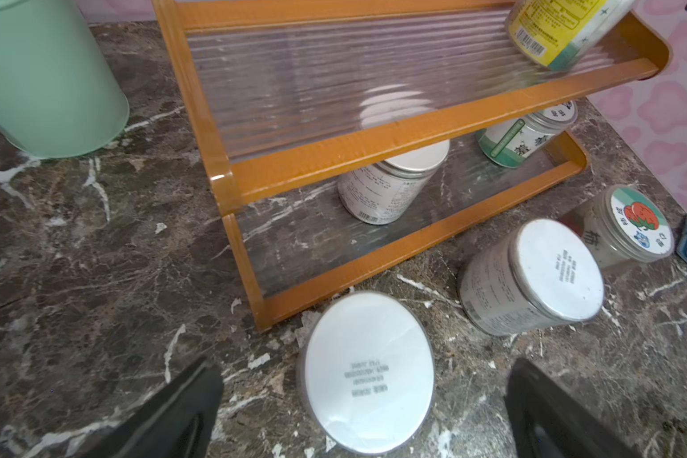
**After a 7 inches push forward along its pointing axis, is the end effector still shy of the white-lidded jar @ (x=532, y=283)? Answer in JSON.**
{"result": false}

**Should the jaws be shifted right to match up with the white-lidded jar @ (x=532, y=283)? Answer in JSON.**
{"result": true}

